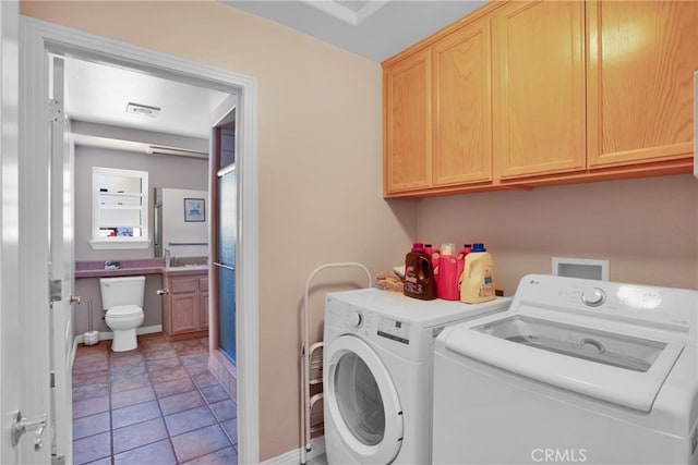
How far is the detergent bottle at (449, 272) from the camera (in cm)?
171.6
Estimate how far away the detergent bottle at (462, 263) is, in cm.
170.5
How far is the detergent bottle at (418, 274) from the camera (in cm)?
175.9
